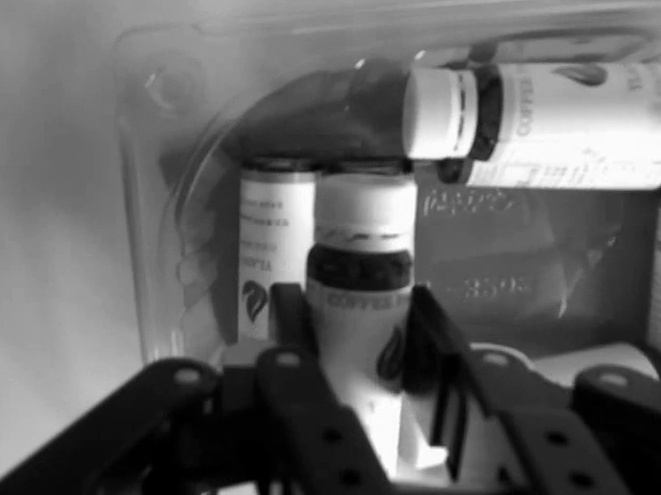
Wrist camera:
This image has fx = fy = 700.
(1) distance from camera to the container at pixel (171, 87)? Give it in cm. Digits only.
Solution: 21.0
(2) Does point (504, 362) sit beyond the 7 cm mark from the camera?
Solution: yes
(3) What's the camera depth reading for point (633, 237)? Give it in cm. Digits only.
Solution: 22.2
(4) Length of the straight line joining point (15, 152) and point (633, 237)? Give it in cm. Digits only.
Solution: 19.0
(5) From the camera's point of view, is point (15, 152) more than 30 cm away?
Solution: no
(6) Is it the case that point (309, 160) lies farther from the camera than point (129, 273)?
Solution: no
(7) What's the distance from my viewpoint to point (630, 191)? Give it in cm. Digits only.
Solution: 21.8
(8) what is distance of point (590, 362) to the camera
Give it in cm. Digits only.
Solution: 21.0
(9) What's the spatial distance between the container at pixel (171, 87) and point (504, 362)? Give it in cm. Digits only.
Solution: 13.1
